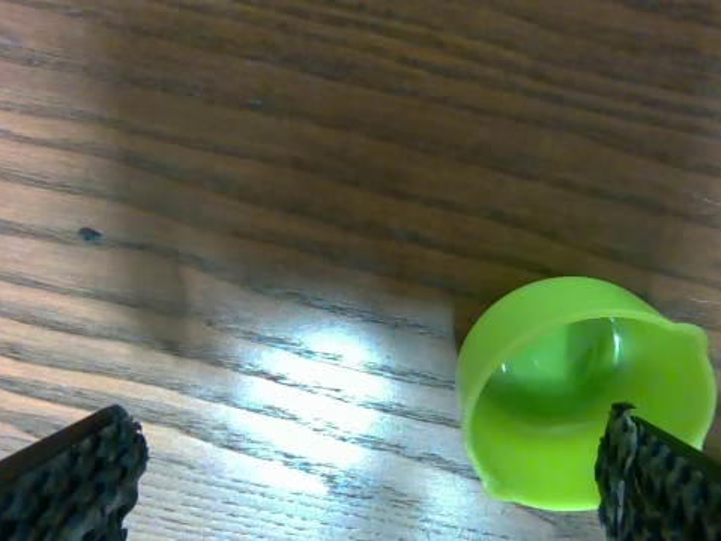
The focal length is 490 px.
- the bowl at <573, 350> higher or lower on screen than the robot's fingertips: Higher
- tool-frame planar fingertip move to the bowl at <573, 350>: Right 46 mm / up 8 mm
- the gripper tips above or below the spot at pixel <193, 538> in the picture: Above
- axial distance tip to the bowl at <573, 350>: 20 mm
